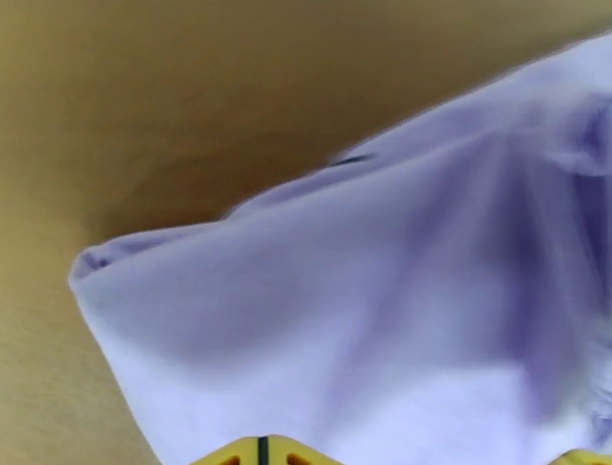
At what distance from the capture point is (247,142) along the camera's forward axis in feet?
0.432

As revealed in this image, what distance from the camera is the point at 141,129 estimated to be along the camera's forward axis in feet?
0.414

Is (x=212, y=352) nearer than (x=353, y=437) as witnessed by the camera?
Yes

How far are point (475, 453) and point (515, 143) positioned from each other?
0.412 feet

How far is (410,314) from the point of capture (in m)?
0.129

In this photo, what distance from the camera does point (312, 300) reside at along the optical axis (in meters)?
0.122

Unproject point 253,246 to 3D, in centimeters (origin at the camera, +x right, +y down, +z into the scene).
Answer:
(-1.4, 0.4, 11.4)

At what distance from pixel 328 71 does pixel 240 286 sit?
0.074 m

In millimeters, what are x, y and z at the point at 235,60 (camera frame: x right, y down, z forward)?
(-22, -55, 127)

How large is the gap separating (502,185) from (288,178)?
0.231ft

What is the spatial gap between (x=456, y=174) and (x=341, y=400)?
8.1cm

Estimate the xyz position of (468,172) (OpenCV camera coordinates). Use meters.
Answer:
(0.050, -0.018, 0.122)

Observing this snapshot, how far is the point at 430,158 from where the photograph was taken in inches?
4.75

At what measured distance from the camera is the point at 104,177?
0.127m

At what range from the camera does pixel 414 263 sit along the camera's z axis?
0.125 metres

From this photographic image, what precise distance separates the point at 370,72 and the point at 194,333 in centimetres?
9.9

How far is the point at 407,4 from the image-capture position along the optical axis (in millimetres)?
131

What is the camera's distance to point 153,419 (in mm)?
122

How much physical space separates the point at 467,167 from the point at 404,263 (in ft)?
0.117
